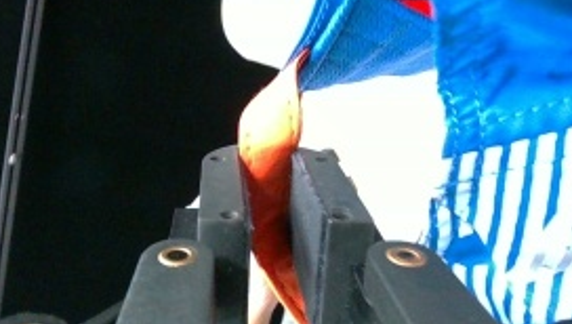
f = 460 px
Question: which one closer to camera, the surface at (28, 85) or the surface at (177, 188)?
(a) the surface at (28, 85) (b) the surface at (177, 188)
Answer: a

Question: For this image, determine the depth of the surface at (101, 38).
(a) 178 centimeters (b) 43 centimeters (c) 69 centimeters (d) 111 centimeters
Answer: d

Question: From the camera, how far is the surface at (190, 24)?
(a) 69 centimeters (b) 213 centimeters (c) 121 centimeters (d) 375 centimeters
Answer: c

